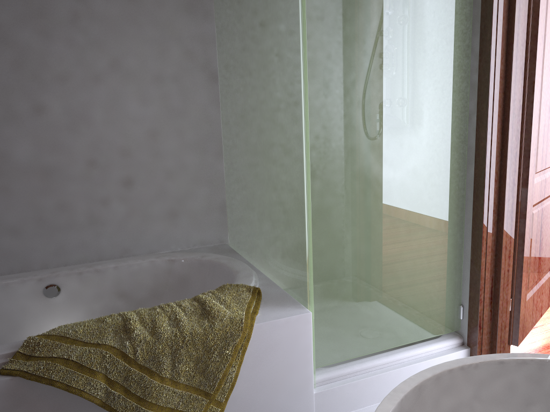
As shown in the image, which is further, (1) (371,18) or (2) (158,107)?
(2) (158,107)

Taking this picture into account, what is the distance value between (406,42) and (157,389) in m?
1.47

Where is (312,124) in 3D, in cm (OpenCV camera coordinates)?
(13, -29, 166)

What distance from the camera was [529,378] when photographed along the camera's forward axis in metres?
0.57

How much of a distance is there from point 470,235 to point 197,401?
126cm

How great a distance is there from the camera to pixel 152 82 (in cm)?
237

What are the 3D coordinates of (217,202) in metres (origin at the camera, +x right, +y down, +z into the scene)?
(-0.32, -0.02, 2.60)

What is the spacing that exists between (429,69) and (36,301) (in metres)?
1.94

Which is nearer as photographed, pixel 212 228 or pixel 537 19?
pixel 537 19

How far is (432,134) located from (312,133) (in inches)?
20.6

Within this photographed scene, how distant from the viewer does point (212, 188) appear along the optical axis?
8.46 ft

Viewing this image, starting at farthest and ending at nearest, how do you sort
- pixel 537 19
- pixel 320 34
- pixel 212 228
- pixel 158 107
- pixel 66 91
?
pixel 212 228 > pixel 158 107 > pixel 66 91 > pixel 537 19 > pixel 320 34

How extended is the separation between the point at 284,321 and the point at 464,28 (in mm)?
1304

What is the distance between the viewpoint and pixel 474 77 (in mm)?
1871

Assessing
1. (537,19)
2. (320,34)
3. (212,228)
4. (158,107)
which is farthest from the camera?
(212,228)

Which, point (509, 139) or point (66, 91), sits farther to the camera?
point (66, 91)

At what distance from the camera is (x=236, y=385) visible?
164 cm

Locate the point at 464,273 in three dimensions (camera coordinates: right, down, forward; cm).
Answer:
(81, 29, 204)

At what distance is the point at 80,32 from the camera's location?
221cm

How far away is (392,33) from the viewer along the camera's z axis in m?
1.72

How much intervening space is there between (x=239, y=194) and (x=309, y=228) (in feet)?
2.55

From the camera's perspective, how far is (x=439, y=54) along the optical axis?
1.81 m

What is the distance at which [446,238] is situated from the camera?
1.98 metres
